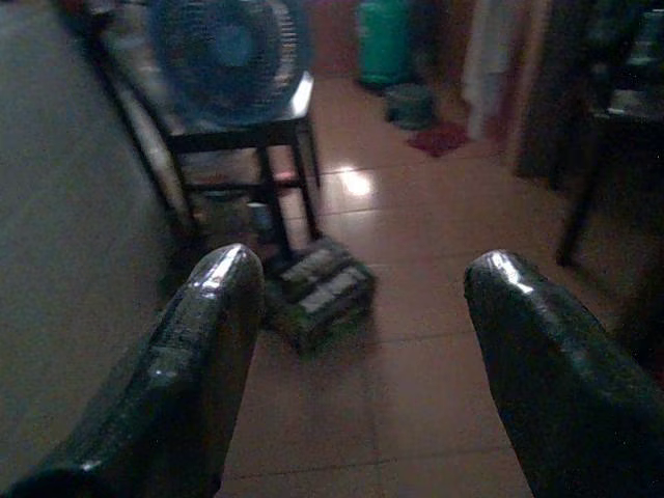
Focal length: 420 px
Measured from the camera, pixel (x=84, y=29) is 86.9 cm away.
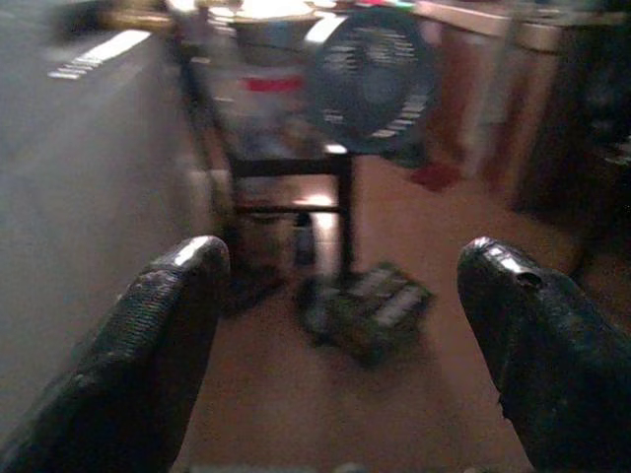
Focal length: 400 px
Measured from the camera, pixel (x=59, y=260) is 36.7 cm away.
